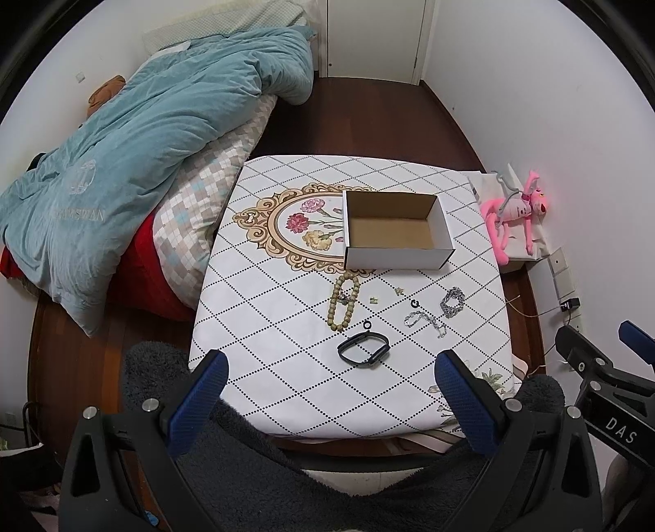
Query: Estimate the distance between the camera and pixel (x=437, y=402). Answer in cm. Answer in JSON.
Result: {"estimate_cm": 33}
Query: Estimate the distance between the camera and pixel (x=336, y=389). Answer in cm. Answer in JSON.
Result: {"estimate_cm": 35}
Query: Estimate the distance between the camera and pixel (x=388, y=220). Answer in cm. Answer in JSON.
Result: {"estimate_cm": 47}
Query: Estimate the distance between the camera and pixel (x=373, y=377). Answer in cm. Answer in JSON.
Result: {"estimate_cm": 35}
Query: Estimate the distance between the camera and pixel (x=476, y=400). Answer in cm. Answer in JSON.
Result: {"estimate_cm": 7}
Query: Estimate the distance between the camera and pixel (x=423, y=475). Answer in cm. Answer in JSON.
Result: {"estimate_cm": 27}
Query: What's the as-the-crow-flies distance from pixel (x=336, y=389) to pixel (x=388, y=220)? Answer in cm. Answer in JSON.
Result: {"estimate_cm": 32}
Query: Could you estimate how far pixel (x=477, y=99) is from the camera? Answer in cm. Answer in JSON.
Result: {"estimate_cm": 99}
